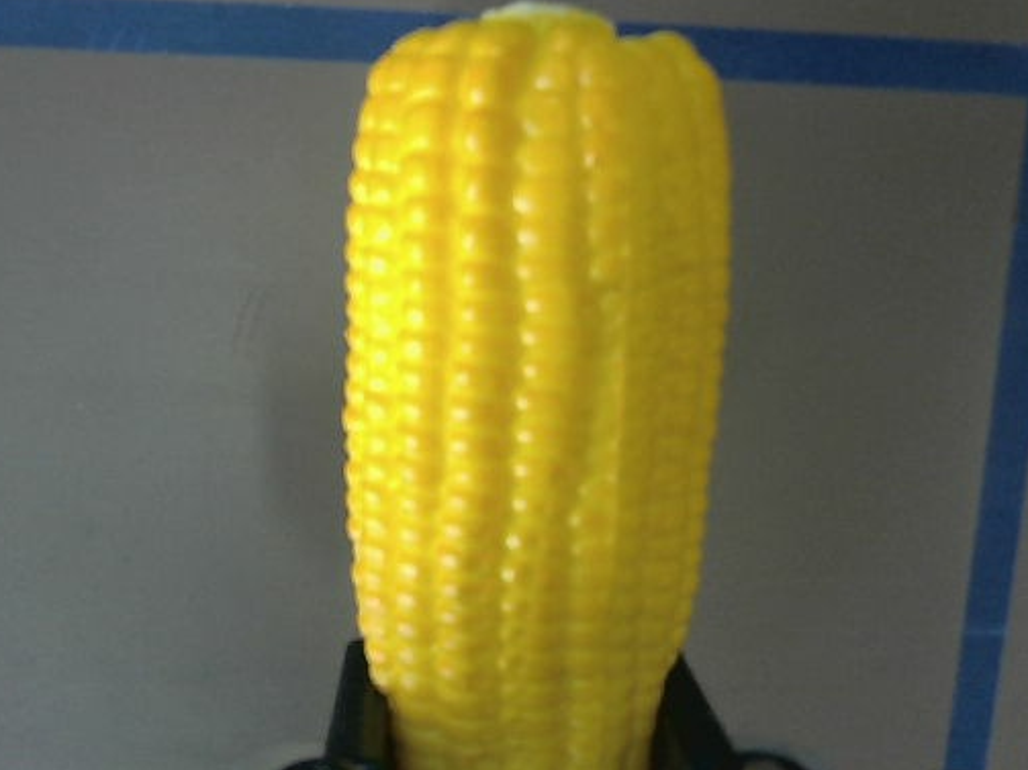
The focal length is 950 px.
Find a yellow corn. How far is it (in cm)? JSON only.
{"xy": [540, 209], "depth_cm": 10.7}
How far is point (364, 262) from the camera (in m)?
0.119
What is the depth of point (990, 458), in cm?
19.8
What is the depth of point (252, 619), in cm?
19.5
